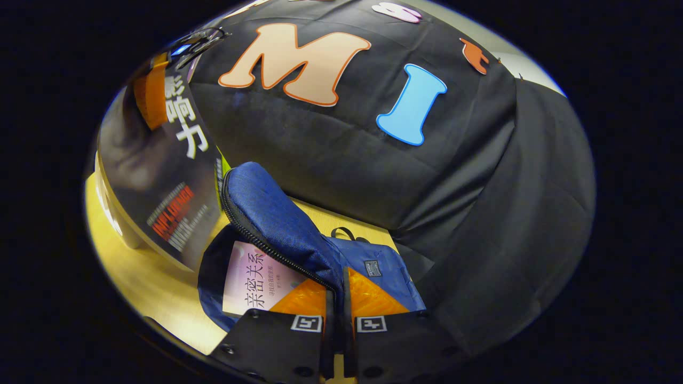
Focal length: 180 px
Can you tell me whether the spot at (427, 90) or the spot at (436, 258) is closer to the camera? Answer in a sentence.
Of the two, the spot at (427, 90) and the spot at (436, 258), the one nearest the camera is the spot at (427, 90).
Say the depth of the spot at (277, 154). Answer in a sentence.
The image puts the spot at (277, 154) at a depth of 462 mm.
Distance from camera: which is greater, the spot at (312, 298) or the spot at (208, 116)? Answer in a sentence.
Of the spot at (312, 298) and the spot at (208, 116), the one farther from the camera is the spot at (208, 116).
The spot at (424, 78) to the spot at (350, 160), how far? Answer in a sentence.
The spot at (350, 160) lies at a distance from the spot at (424, 78) of about 388 mm.
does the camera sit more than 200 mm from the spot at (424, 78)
yes
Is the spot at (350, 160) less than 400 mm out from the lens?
no
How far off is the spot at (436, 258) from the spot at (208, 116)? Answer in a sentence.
The spot at (208, 116) and the spot at (436, 258) are 1135 mm apart.
